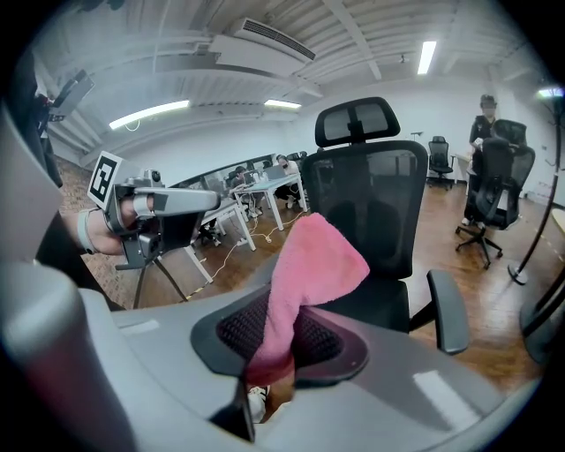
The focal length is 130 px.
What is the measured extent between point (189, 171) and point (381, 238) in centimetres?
350.1

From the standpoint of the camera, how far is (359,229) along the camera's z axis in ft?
1.494

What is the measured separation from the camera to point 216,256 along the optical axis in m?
1.900

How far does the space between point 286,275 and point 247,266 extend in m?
1.563

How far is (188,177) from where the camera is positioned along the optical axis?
2542 mm

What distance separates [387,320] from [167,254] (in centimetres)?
365.4

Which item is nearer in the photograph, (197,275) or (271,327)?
(271,327)

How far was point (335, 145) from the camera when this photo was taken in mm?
463

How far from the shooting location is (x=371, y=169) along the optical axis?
38.6 centimetres

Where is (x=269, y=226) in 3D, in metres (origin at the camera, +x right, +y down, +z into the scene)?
(-0.249, 0.015, 2.323)

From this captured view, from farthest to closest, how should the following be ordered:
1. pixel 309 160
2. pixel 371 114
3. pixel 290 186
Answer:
pixel 290 186 → pixel 309 160 → pixel 371 114

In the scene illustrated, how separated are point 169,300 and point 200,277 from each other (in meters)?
0.513

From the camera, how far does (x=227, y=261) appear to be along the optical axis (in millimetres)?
1701

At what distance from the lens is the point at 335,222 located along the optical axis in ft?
1.673

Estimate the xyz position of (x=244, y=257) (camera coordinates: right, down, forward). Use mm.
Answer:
(-528, 422, 1702)

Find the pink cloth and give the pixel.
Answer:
(312, 260)

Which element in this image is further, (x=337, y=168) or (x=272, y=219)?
(x=272, y=219)

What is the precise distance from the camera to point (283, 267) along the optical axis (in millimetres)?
102
